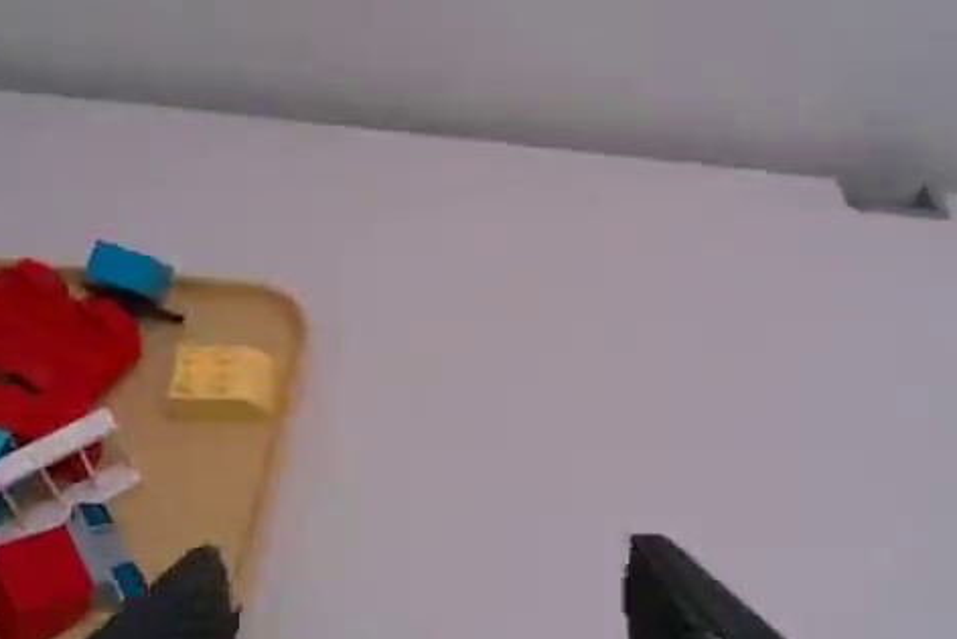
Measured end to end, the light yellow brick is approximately 5 centimetres.
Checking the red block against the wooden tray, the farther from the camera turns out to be the wooden tray.
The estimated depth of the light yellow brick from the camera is 38 centimetres.
